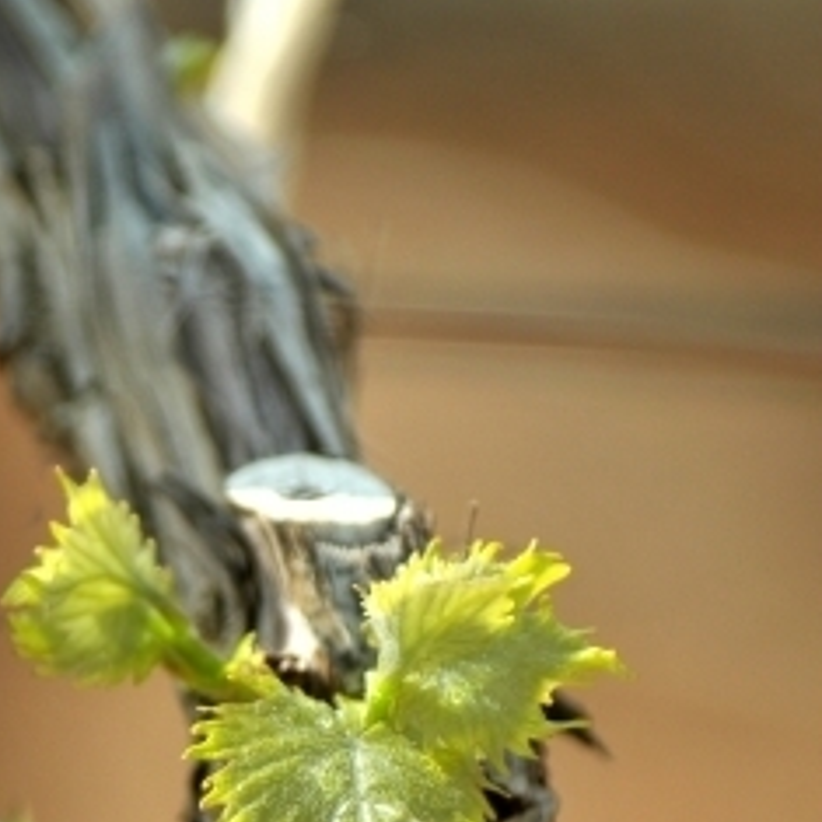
Prompt: Estimate the distance that separates the yellow-green new leaf near (337, 809) and the small green sprout near (320, 753). In m, please. Number only.
Response: 0.008

Prompt: Range to the point at (466, 627), in m? Number only.
Response: 0.451

Prompt: Who's closer to the camera, the point at (159, 337) or the yellow-green new leaf near (337, 809)?
Response: yellow-green new leaf near (337, 809)

Prompt: Give me the direct distance from the point at (197, 348) to the pruned stub near (320, 561). In m, please. Number only.
Response: 0.092

Prompt: how far away is the point at (159, 337) from the point at (337, 575)
In m, please. Number only.
Response: 0.100

Prompt: Let me know the depth of the small green sprout near (320, 753). In m, please. Number only.
Response: 0.453

